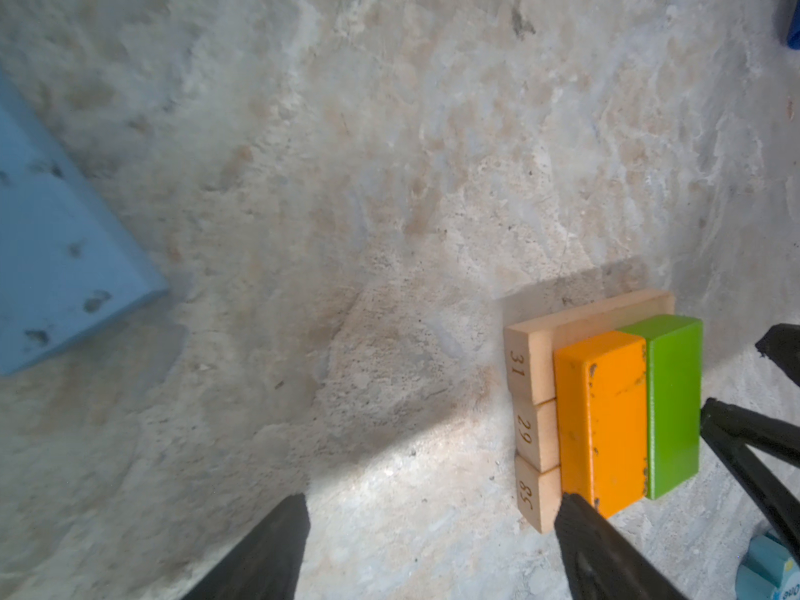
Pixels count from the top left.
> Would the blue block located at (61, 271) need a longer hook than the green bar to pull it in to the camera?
No.
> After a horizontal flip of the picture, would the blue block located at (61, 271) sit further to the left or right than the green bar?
Right.
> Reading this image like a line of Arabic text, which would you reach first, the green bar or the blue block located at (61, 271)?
The green bar.
